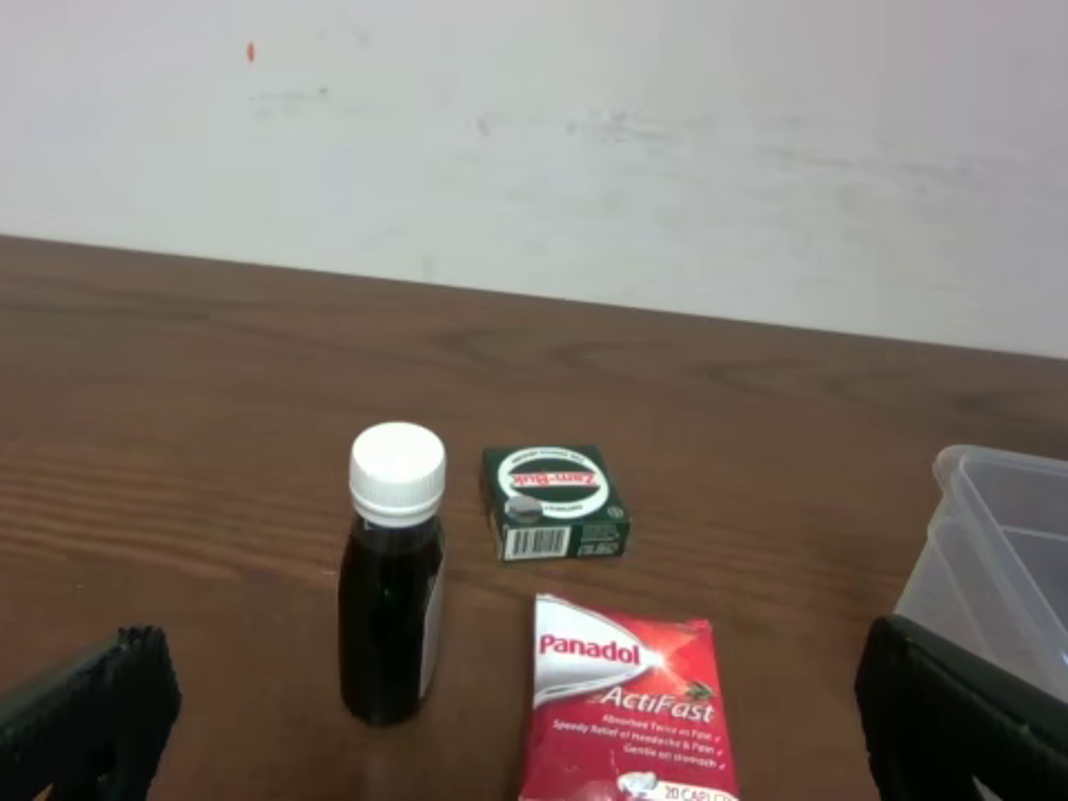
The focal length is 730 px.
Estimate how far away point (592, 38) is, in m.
0.50
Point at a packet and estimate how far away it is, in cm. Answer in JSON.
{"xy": [630, 744], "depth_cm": 23.4}
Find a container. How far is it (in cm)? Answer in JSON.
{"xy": [1060, 570], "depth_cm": 31.3}
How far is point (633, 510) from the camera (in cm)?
39.0
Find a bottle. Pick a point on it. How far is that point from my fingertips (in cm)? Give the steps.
Where the fingertips would meet: at (492, 658), depth: about 9.5 cm
Bottle: at (392, 566), depth: about 22.9 cm
Ahead = object depth - fingertip depth = 22.9 - 9.5 = 13.4 cm
Right of the fingertips: about -3.3 cm
Down from the fingertips: about 1.8 cm
Straight-line distance = sqrt(ahead^2 + right^2 + down^2) = sqrt(13.4^2 + (-3.3)^2 + 1.8^2) = 13.9 cm
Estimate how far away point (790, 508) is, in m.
0.40
